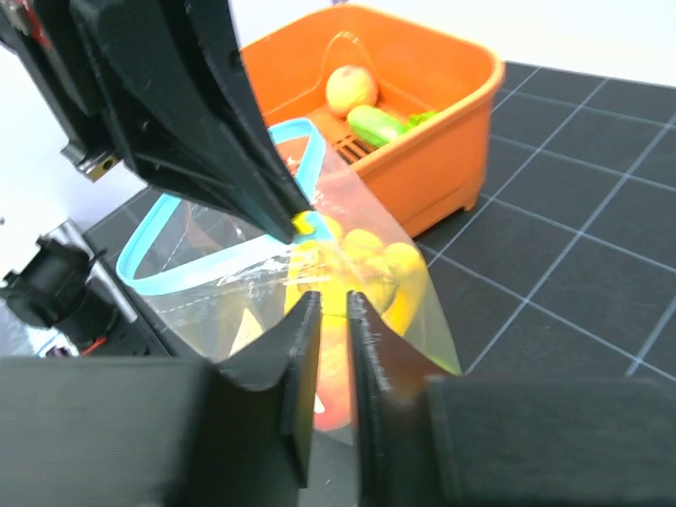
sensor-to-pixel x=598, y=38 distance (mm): 604
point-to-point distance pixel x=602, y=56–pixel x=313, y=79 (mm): 443
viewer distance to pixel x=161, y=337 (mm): 514
